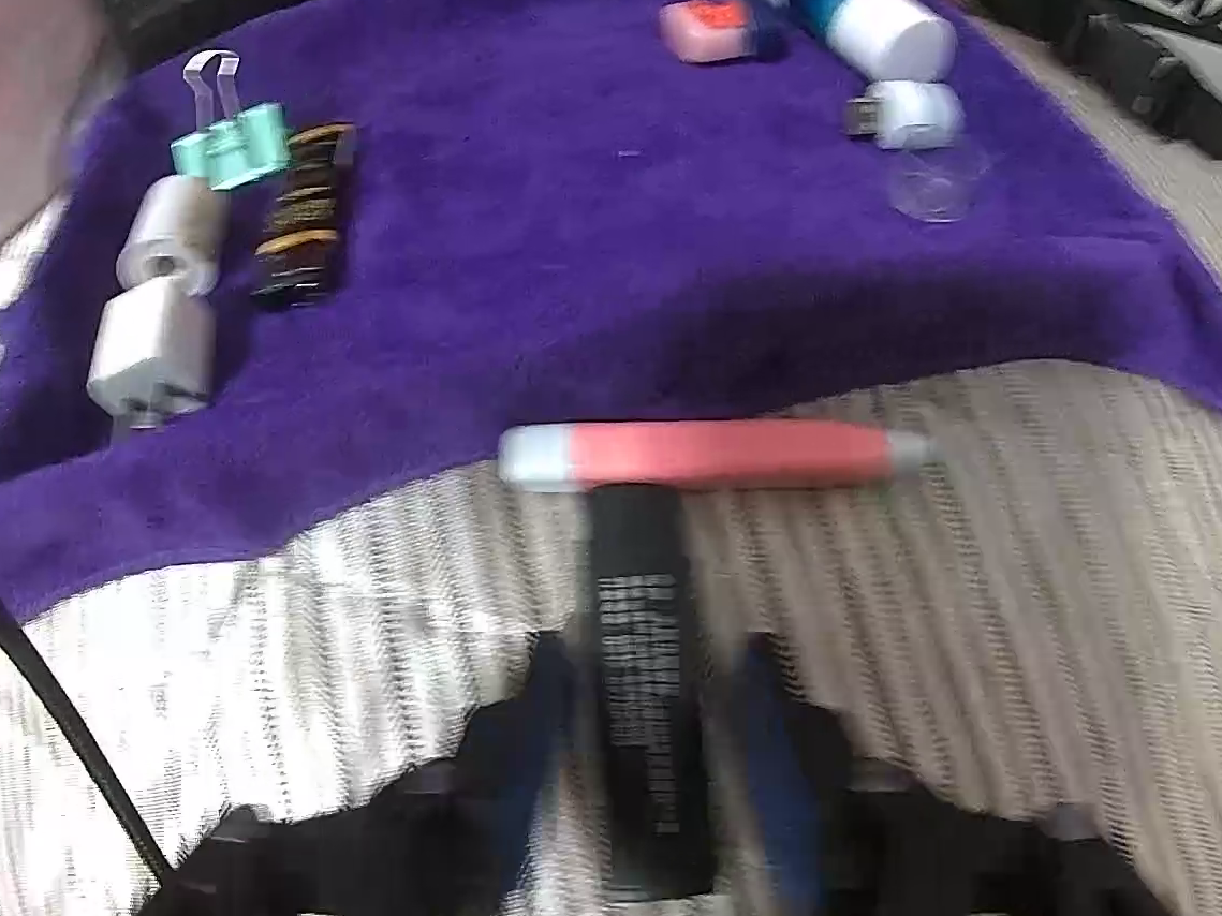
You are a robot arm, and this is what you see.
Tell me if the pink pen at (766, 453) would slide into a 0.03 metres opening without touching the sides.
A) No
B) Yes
B) Yes
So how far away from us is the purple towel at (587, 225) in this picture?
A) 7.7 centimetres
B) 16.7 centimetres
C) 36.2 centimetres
B) 16.7 centimetres
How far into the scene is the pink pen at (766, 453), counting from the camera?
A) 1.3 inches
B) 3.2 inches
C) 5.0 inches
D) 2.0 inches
C) 5.0 inches
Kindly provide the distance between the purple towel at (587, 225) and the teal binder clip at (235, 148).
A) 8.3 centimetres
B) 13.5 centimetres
B) 13.5 centimetres
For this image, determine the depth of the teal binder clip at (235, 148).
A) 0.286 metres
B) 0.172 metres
B) 0.172 metres
